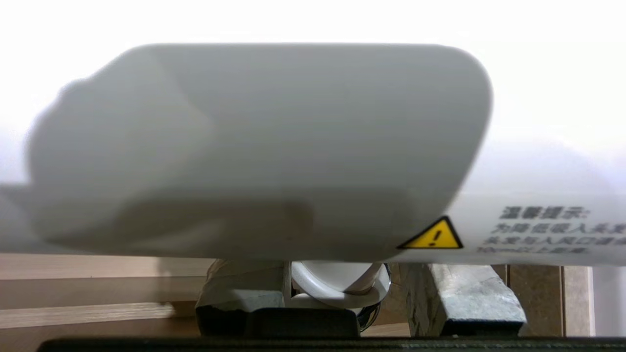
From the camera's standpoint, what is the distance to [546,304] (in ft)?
1.059

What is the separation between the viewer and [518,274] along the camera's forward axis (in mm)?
353

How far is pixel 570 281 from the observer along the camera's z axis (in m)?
0.316

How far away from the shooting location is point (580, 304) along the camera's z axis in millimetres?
318

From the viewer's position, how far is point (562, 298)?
0.313 metres

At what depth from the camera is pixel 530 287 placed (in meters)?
0.338

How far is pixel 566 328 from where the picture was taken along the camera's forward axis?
1.026ft
